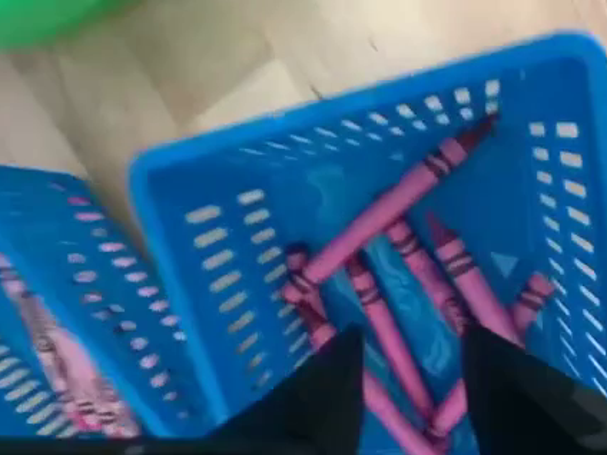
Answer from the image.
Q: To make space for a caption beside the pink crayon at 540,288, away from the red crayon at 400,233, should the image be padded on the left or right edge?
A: right
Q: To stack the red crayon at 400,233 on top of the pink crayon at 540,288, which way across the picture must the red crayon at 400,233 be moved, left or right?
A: right
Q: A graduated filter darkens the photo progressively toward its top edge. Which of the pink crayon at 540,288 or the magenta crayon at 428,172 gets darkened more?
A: the magenta crayon
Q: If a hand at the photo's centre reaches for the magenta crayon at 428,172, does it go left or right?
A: right
